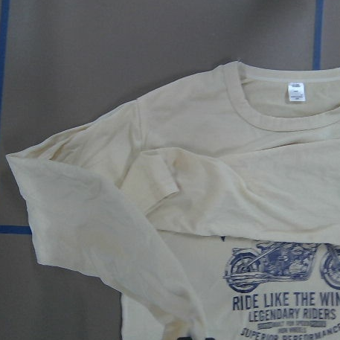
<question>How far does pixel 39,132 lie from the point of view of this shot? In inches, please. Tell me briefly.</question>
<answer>From where the picture was taken, pixel 39,132 is about 16.8 inches away.</answer>
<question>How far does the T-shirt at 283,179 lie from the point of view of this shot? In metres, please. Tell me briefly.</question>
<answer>In this image, the depth of the T-shirt at 283,179 is roughly 0.441 metres.</answer>
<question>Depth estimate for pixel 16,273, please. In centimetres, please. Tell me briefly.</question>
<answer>Seen from the camera, pixel 16,273 lies at a depth of 42.1 centimetres.</answer>
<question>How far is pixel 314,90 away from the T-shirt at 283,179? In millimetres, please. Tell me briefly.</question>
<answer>Straight-line distance, pixel 314,90 to the T-shirt at 283,179: 122 millimetres.</answer>
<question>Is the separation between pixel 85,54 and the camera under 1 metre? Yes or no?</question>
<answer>yes</answer>
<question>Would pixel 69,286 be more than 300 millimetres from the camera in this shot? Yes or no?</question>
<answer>yes</answer>
